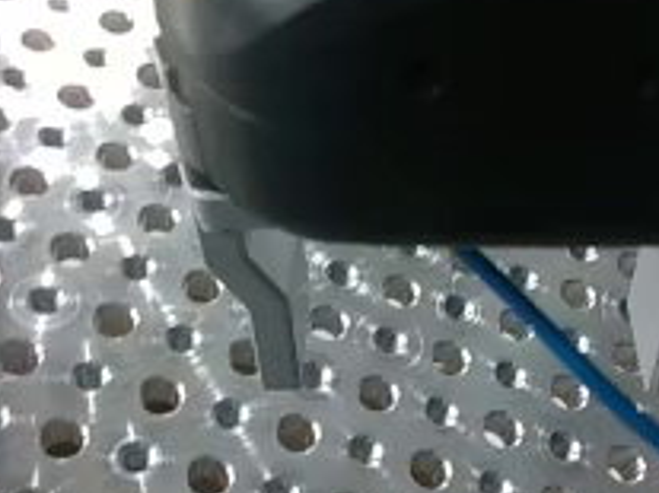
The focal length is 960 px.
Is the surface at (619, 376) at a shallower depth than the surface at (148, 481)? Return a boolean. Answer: False
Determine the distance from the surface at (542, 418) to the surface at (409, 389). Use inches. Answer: 1.2 inches
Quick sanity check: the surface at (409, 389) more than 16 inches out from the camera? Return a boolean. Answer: False
